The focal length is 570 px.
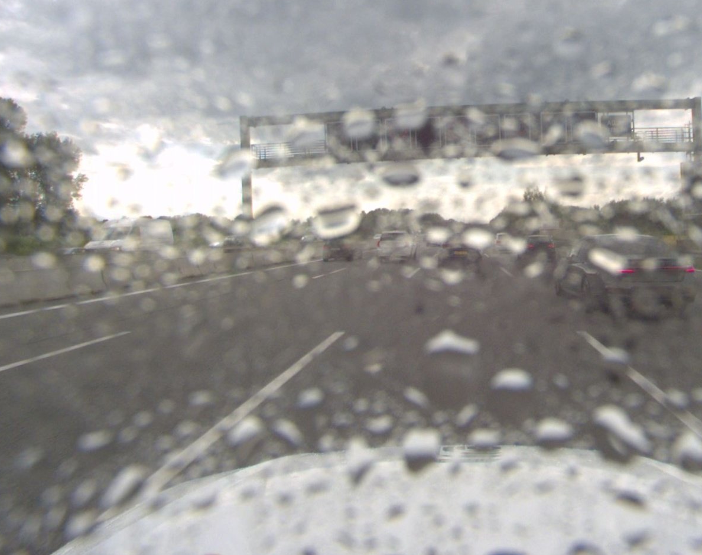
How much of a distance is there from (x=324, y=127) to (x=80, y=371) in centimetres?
2803

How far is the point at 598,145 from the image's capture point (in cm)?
3132

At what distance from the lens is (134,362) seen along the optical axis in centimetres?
786

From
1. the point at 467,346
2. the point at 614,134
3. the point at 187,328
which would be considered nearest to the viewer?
the point at 467,346

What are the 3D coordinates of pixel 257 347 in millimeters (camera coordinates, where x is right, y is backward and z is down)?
(-1254, -8618, 957)

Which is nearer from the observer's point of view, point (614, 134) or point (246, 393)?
point (246, 393)

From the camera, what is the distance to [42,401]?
20.3 feet

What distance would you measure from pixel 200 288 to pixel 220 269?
730 cm

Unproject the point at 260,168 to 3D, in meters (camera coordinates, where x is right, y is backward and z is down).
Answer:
(-5.08, -34.91, -6.44)

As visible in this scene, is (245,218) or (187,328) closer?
(187,328)

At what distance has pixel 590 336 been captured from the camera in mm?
8175

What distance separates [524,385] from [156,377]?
13.4ft

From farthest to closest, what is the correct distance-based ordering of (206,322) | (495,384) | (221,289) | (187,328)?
(221,289), (206,322), (187,328), (495,384)

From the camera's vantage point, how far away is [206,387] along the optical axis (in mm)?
6436

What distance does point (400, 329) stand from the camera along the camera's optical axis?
944cm

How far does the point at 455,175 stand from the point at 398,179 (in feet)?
11.1

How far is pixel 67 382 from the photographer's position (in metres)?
6.95

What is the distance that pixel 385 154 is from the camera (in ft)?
110

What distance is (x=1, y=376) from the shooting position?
7458mm

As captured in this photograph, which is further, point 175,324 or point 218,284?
point 218,284

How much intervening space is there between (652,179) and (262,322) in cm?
2785

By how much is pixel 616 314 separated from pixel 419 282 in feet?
35.3

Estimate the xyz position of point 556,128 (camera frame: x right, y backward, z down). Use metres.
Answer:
(12.01, -31.37, -8.56)
